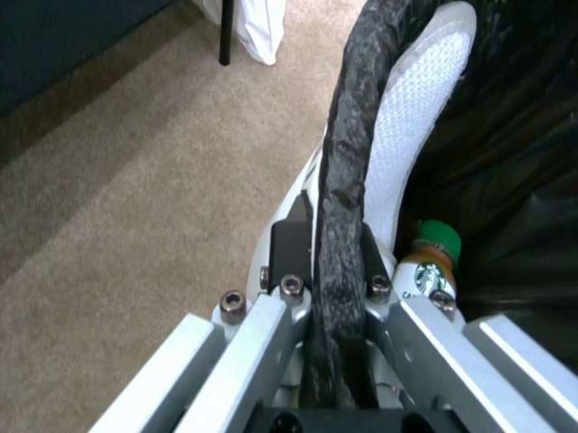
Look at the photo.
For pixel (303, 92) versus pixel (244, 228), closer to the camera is pixel (244, 228).
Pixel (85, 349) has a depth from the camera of 387 millimeters.
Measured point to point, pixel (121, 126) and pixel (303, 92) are 405 millimeters apart.
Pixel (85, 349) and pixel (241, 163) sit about 338 millimeters from each other.
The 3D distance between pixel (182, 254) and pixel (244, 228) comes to 112 millimeters.
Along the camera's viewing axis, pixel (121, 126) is 541 millimeters out.
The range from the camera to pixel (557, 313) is 211 millimeters.
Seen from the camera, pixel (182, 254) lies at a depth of 477 millimeters.
